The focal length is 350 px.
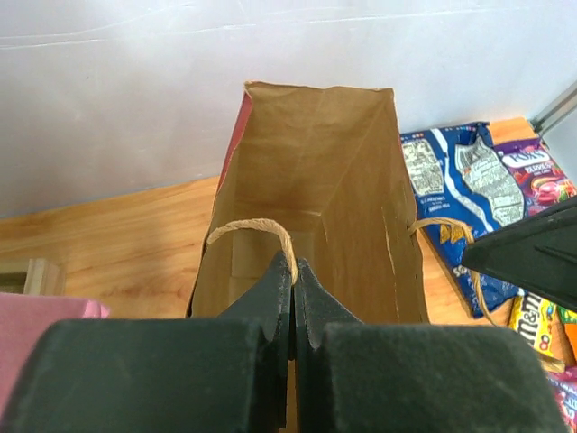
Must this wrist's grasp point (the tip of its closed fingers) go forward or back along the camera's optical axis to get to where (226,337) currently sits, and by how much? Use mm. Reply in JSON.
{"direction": "back", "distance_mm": 115}

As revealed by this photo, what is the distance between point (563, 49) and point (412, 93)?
24.7cm

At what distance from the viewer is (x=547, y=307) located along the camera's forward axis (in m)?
0.490

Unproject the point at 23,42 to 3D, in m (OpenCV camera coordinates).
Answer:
(-0.207, -0.135, 0.267)

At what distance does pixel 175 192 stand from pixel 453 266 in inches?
15.87

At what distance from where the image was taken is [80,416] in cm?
2.9

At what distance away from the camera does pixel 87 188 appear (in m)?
0.440

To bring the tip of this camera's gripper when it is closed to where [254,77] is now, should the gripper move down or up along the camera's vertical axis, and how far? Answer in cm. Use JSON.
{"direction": "up", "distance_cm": 17.0}

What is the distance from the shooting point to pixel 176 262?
45.1 centimetres

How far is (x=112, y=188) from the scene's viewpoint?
45.8 cm

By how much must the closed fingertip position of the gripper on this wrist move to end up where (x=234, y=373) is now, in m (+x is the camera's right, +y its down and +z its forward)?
(-0.005, -0.004, -0.116)

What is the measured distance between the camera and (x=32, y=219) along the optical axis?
1.450ft

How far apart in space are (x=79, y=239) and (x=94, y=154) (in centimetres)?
11.8

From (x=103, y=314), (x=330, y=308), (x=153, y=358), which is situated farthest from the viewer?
(x=103, y=314)

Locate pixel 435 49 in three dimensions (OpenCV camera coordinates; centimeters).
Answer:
(17.2, -20.8, 42.5)

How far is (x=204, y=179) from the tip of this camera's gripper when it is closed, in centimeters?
38.9

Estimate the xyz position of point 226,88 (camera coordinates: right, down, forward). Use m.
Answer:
(-0.072, -0.140, 0.375)

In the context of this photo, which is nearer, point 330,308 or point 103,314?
point 330,308

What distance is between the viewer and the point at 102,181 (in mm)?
441

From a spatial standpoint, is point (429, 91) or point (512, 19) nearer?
point (512, 19)

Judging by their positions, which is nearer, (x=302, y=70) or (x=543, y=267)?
(x=543, y=267)

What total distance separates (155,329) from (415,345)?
0.083 feet

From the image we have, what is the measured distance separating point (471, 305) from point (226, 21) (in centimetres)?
45.5

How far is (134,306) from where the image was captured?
16.55 inches

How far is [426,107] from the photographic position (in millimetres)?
540

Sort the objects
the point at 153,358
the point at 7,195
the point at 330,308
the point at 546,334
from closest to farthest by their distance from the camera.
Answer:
the point at 153,358, the point at 330,308, the point at 7,195, the point at 546,334

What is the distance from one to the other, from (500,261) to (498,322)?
372mm
